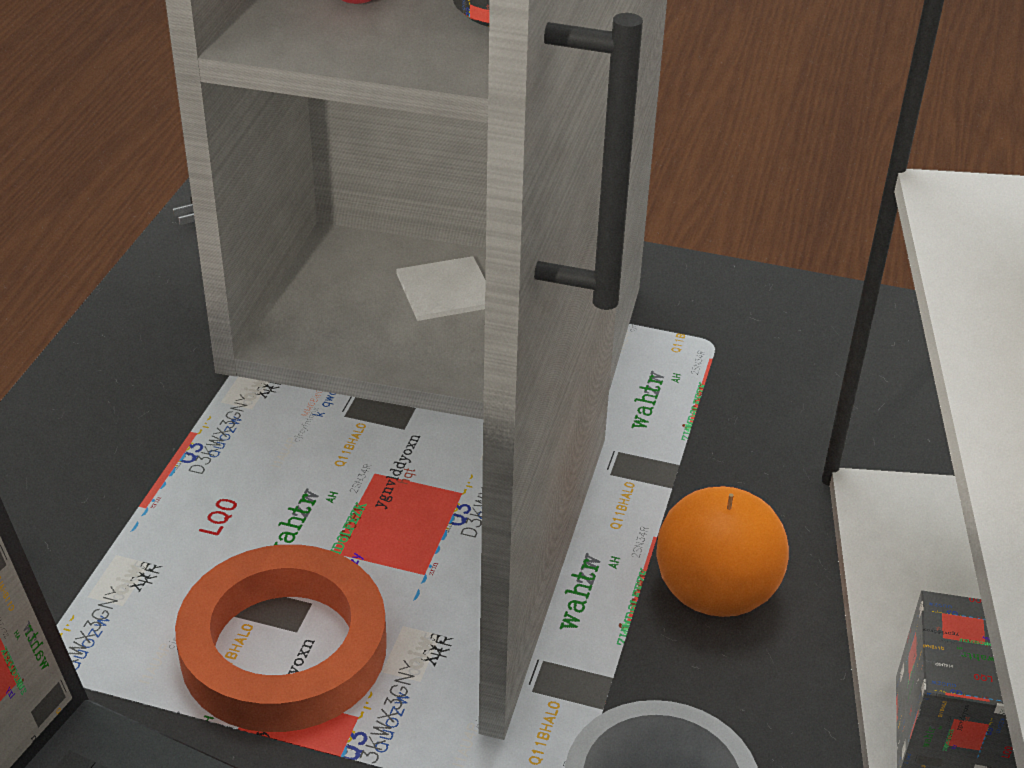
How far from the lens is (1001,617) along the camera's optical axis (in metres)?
0.565

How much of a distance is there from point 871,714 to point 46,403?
55.3cm

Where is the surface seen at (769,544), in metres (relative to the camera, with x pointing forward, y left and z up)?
(0.829, -0.141, -0.088)

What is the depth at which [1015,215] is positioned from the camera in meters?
0.773

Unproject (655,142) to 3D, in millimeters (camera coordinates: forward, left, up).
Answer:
(2509, -237, 399)

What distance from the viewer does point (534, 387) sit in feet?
2.229

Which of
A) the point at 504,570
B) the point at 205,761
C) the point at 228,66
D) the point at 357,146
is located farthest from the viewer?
the point at 357,146

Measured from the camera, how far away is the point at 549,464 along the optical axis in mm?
765

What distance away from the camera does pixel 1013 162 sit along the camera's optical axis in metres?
2.487

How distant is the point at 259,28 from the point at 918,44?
37.9 cm

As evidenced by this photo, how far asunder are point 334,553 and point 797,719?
0.271m

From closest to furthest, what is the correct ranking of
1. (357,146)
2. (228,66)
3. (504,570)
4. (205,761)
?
(504,570)
(205,761)
(228,66)
(357,146)

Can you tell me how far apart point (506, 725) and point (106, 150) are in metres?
1.868

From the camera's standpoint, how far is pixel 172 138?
8.144 feet

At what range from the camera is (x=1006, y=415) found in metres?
0.653

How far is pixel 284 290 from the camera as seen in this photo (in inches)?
41.90

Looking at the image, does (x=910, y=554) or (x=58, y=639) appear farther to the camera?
(x=910, y=554)

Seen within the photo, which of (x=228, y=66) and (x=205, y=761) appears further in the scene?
(x=228, y=66)

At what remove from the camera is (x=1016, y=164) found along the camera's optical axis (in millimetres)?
2483

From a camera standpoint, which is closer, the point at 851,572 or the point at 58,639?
the point at 58,639

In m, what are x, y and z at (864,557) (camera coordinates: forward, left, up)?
(0.887, -0.206, -0.101)

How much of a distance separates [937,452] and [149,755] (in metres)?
0.522

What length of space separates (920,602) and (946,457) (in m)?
0.222
